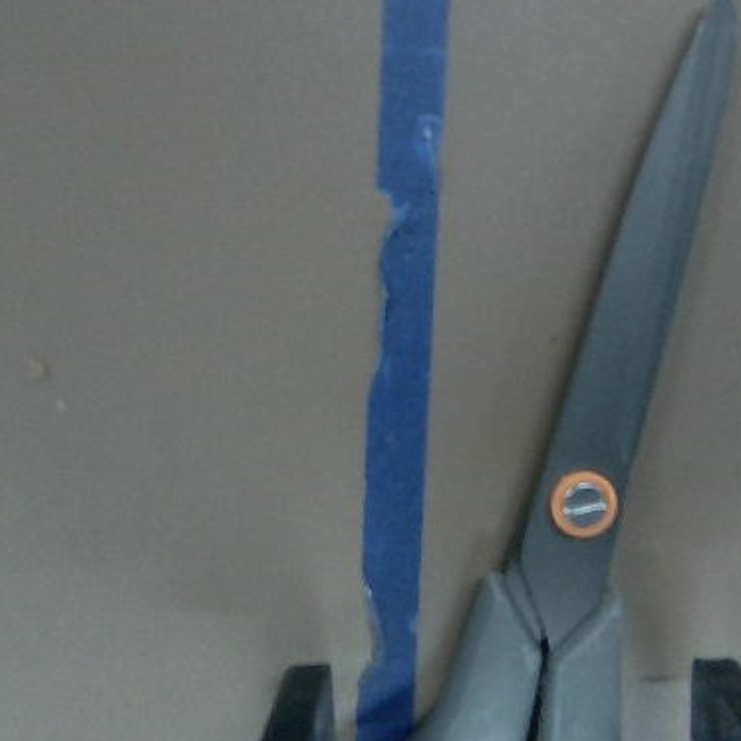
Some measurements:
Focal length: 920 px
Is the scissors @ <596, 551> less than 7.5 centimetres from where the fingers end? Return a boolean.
true
